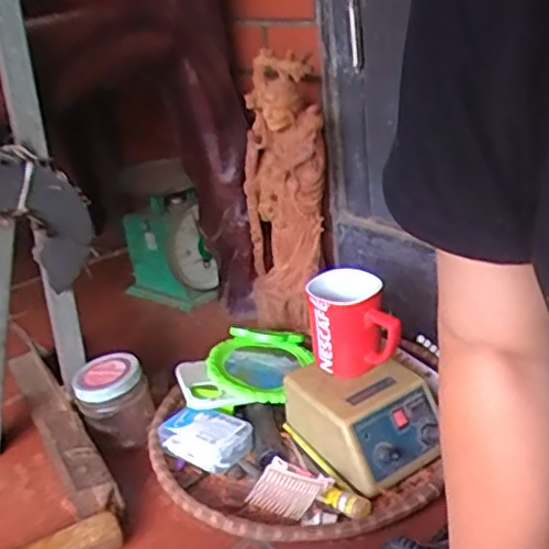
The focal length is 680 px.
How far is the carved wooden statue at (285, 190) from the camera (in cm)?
87.0
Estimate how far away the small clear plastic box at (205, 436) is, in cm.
71.1
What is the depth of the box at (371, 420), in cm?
71.2
